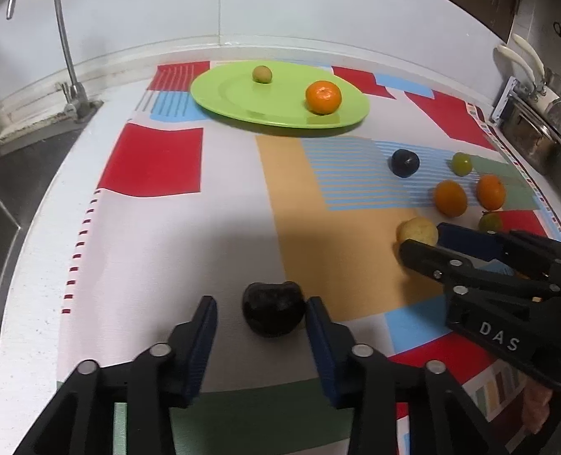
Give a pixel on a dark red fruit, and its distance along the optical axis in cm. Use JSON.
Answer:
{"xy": [273, 308], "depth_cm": 10.9}

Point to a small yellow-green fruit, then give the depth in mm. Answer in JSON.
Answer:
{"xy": [262, 74], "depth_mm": 298}

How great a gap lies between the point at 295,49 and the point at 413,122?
0.222 metres

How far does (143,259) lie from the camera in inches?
5.44

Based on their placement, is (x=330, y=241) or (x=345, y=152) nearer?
(x=330, y=241)

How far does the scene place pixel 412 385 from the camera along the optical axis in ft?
0.205

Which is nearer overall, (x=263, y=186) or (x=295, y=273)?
(x=295, y=273)

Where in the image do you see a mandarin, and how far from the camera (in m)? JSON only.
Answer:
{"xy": [323, 96], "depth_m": 0.244}

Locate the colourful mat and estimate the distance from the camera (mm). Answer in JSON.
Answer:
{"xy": [164, 226], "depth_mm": 155}

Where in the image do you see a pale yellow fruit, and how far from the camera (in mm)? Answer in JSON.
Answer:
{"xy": [417, 229], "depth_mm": 156}

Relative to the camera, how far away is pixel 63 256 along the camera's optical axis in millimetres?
128

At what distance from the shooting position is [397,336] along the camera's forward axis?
5.11 inches

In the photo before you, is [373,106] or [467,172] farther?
[373,106]

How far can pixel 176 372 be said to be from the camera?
0.065m

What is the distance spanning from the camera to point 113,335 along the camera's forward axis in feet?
0.348

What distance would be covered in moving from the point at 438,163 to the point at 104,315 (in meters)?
0.346

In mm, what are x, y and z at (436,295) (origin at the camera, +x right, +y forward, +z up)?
(109, 149, -46)

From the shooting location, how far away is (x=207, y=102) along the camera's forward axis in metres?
0.234

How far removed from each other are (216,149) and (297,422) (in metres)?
0.210

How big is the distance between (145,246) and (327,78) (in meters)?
0.331

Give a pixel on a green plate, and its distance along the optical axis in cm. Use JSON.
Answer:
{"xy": [222, 98], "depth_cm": 25.8}

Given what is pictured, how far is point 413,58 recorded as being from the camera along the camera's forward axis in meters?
0.383

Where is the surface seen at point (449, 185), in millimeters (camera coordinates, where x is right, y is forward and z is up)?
(150, 187, 38)
